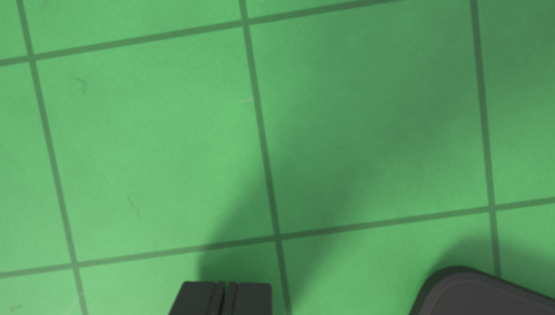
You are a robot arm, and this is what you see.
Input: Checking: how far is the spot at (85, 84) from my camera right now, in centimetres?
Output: 10.9
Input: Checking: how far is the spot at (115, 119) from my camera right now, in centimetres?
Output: 11.0
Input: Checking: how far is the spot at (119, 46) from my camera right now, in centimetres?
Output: 10.8
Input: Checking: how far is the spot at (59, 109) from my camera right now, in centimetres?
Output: 11.0
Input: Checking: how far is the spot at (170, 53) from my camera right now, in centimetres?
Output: 10.9
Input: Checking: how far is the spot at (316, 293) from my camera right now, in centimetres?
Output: 11.5
